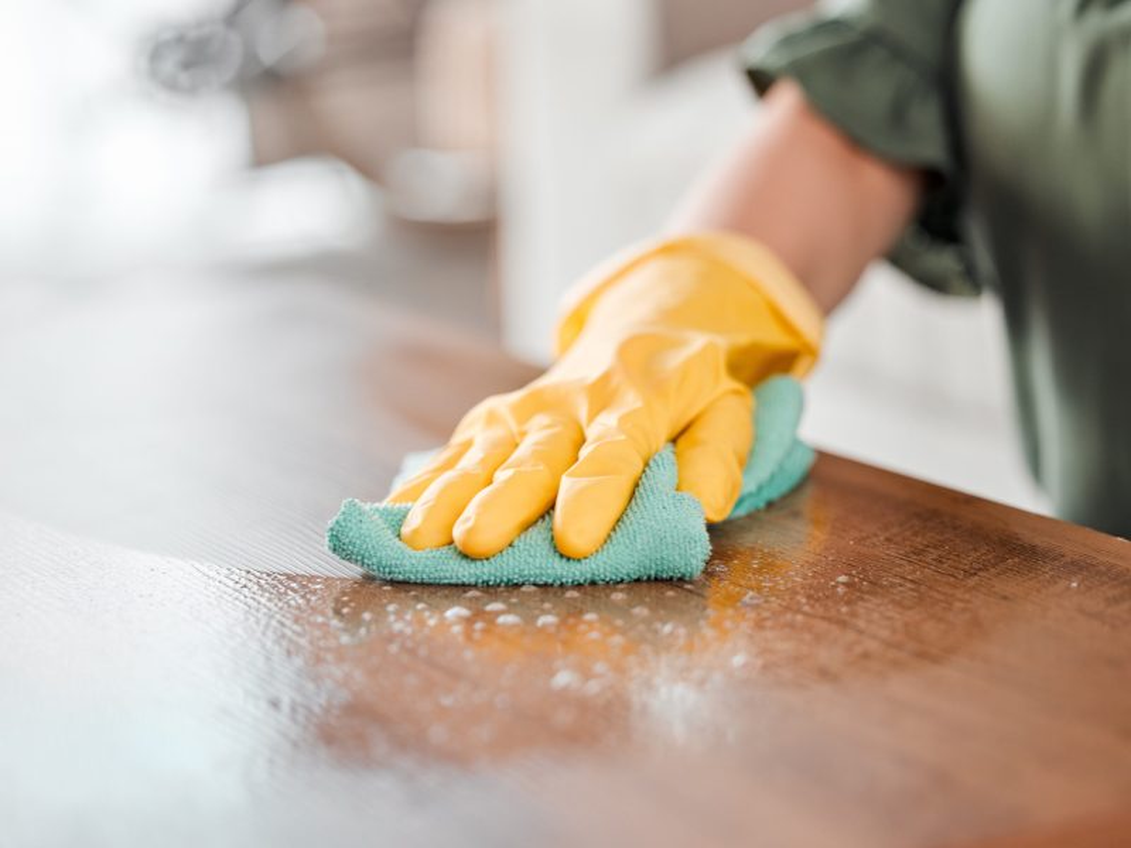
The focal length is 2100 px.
closest to lens, the teal microfiber cloth @ (632, 539) or the ruffled sleeve cuff @ (878, 120): The teal microfiber cloth
the glove cuff @ (713, 250) measured length: 11.3 cm
the yellow rubber glove @ (622, 400) aperture needed: 10.8 cm
camera depth of the yellow rubber glove @ (622, 400): 88.7 cm
the glove cuff @ (713, 250) camera depth: 100.5 cm
